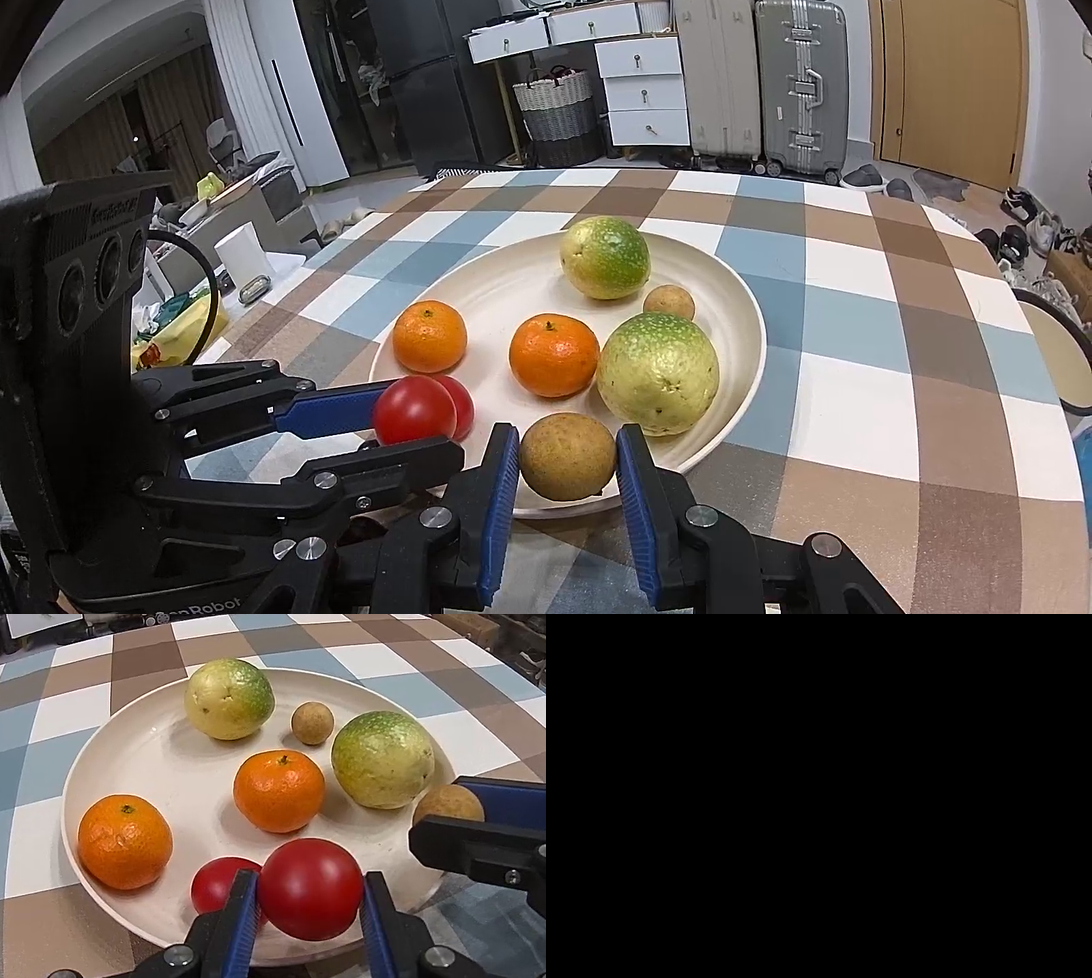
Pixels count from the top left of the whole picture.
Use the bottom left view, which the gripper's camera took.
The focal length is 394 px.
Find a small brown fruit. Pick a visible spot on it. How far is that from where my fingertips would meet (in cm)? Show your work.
Where the fingertips would meet: pixel (308, 883), depth ≈ 13.1 cm
Small brown fruit: pixel (313, 723), depth ≈ 25.3 cm
Ahead = object depth - fingertip depth = 25.3 - 13.1 = 12.2 cm
Right of the fingertips ≈ 0.2 cm
Down from the fingertips ≈ -7.2 cm
Distance = √(ahead² + right² + down²) = √(12.2² + 0.2² + (-7.2)²) = 14.2 cm
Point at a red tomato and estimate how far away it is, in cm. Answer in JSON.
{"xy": [212, 887], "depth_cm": 14.9}
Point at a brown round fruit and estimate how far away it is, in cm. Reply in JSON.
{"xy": [449, 805], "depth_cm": 14.9}
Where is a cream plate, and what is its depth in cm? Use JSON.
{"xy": [142, 763], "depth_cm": 23.8}
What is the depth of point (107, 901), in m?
0.146
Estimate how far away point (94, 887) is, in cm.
14.8
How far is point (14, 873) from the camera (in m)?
0.173
